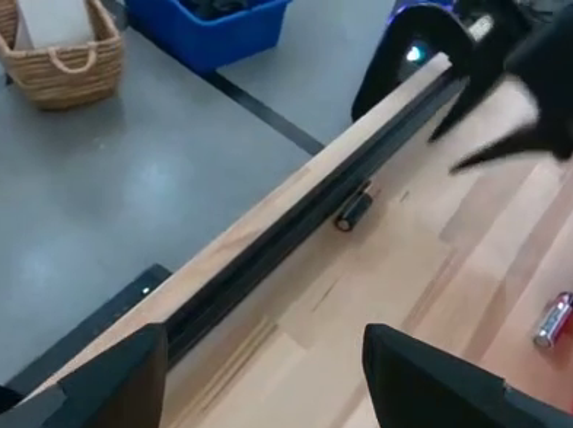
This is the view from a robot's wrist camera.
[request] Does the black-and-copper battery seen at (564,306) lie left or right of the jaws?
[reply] right
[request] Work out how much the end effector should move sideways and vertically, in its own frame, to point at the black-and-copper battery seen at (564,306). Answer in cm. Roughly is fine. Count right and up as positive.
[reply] 22, -8
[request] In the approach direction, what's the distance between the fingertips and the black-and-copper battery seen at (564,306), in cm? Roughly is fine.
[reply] 20
